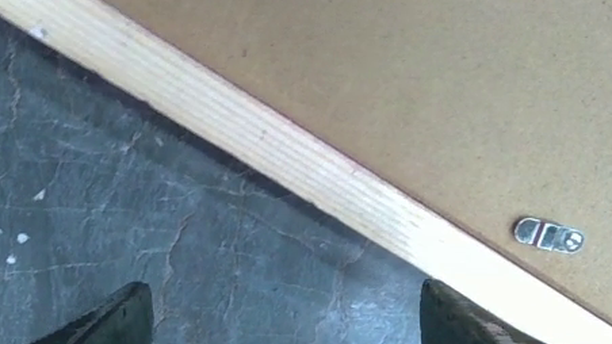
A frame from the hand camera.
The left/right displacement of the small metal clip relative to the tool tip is 3.0 in to the right.
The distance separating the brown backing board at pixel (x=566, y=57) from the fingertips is 4.0 in.
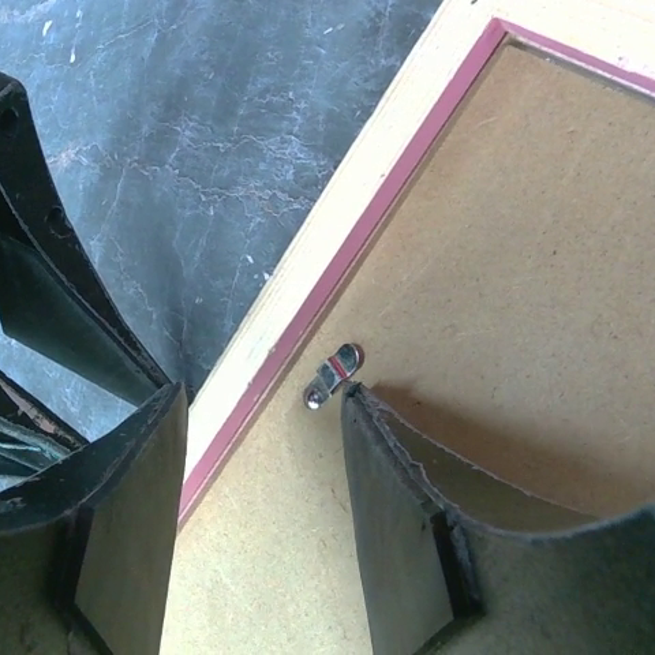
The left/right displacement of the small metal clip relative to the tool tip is 0.8 in to the right.
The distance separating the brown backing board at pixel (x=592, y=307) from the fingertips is 3.0 in.
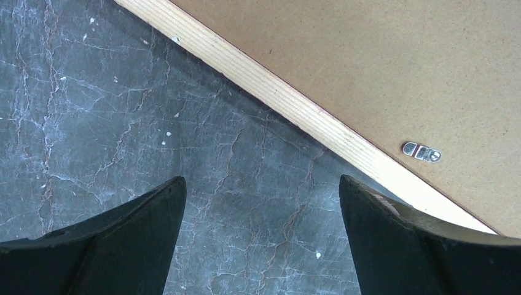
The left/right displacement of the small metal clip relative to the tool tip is 3.5 in to the right.
